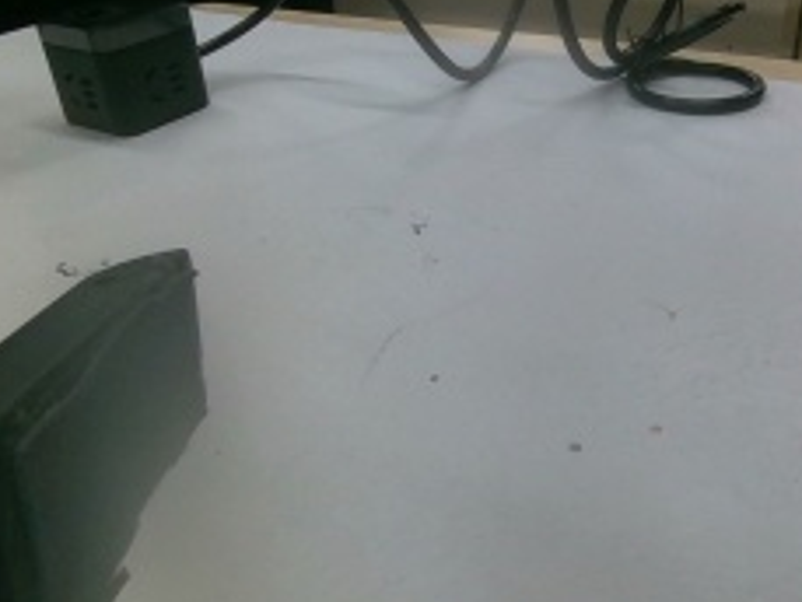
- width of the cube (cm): 7.4
